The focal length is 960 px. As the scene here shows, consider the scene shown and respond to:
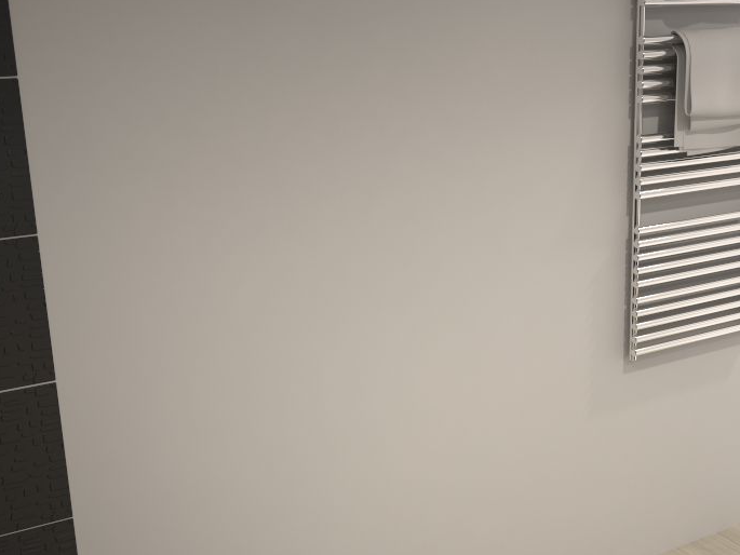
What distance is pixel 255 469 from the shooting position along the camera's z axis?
6.73 ft

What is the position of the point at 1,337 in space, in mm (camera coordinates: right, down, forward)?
(-665, 108, 1755)

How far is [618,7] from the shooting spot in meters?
2.25

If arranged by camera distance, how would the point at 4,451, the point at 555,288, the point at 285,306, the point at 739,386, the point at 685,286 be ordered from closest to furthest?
the point at 4,451
the point at 285,306
the point at 555,288
the point at 685,286
the point at 739,386

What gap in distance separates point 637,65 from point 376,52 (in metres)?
0.70

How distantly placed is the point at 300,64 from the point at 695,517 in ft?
5.76

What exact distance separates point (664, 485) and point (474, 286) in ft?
3.00

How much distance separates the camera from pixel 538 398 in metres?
2.38

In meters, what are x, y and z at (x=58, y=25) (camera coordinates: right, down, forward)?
(-0.55, -0.44, 1.70)

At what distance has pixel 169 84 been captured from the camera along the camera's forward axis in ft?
5.92

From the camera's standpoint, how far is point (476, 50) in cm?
209

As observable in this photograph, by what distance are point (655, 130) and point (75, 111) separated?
4.60 feet

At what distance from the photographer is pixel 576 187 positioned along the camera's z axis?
2299 mm

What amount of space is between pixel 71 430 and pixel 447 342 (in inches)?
33.2

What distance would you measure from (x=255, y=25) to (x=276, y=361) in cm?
68

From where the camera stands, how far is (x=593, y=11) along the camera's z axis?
2.22 meters

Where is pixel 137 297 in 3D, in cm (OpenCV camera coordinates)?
(-45, 4, 186)

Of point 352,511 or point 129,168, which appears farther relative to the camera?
point 352,511

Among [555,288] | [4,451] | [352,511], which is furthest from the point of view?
[555,288]

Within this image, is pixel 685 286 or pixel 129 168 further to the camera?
pixel 685 286

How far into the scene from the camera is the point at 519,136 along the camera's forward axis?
2.19 meters

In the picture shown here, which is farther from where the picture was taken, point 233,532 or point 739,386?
point 739,386

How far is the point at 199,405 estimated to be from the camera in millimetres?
1963
